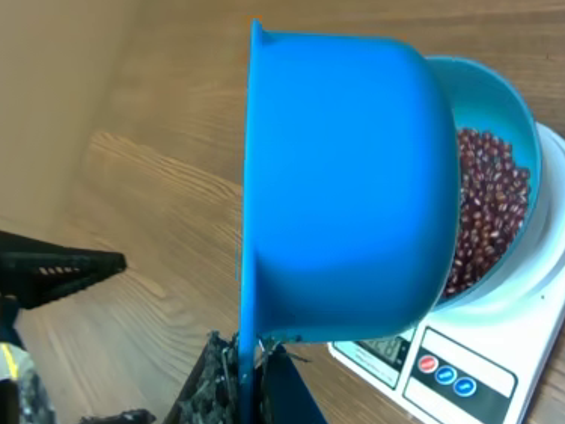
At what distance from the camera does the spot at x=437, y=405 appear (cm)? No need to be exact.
The spot at x=437, y=405 sits about 35 cm away.
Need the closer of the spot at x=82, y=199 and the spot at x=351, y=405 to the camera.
That would be the spot at x=351, y=405.
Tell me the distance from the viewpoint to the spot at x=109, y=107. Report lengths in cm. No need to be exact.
About 93 cm from the camera.
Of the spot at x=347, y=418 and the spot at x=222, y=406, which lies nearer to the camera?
That would be the spot at x=222, y=406.
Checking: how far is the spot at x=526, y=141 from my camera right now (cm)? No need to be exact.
32 cm, roughly.
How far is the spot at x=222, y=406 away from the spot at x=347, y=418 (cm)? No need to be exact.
Approximately 37 cm.
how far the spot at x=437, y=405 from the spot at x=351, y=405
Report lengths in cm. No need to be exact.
Roughly 8 cm in a straight line.
